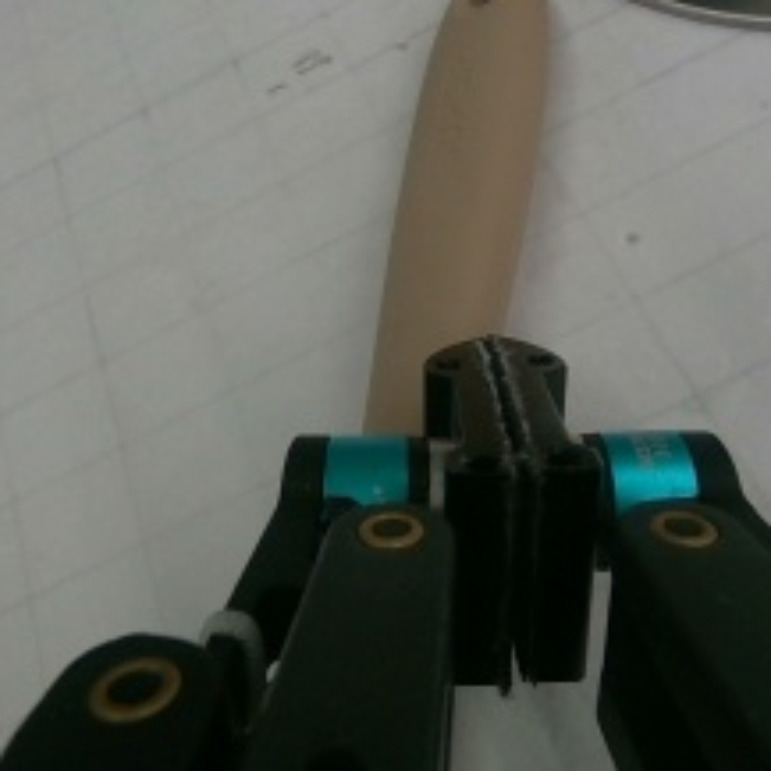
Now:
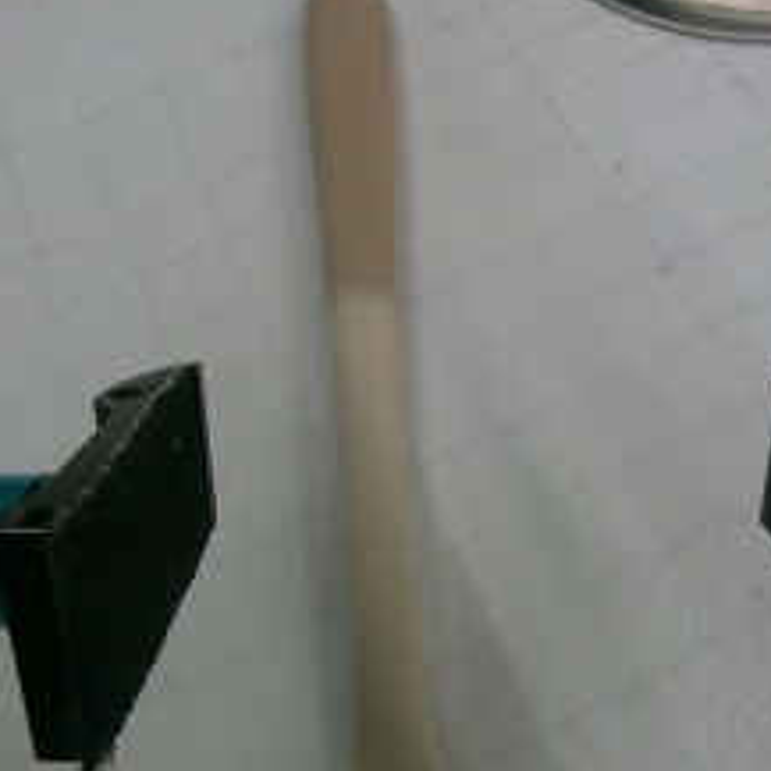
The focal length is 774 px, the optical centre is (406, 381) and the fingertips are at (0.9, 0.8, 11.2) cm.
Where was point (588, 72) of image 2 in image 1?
[591, 97]
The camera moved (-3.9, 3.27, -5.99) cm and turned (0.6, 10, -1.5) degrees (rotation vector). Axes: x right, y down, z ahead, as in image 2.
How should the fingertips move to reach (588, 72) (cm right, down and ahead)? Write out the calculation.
Match in image 1: (591, 97)
Lens distortion: small
Corrected for the turn = (591, 97) rotated by (-0.6, -10, 1.5) degrees = (459, 117)
Shift in x = 459 − 588 = -129 px
Pixels from centre = 459 − 406 = 53 px
Depth = (focal length × move right − pixels from centre × move ahead) ÷ shift = (774 × (-3.9) − 53 × (-5.99)) ÷ (-129) = (-3018.6 − (-317.47)) ÷ (-129) = -2701.13 ÷ (-129) = 20.9 cm
Right of the camera = (x − centre x) × depth ÷ focal length = (588 − 406) × 20.9 ÷ 774 = 4.9 cm
Down from the camera = (y − centre y) × depth ÷ focal length = (72 − 381) × 20.9 ÷ 774 = -8.3 cm
From the fingertips = (right, down, depth) − fingertips = (4.9, -8.3, 20.9) − (0.9, 0.8, 11.2) = (4.0, -9.1, 9.7) cm
Between the fingers? no
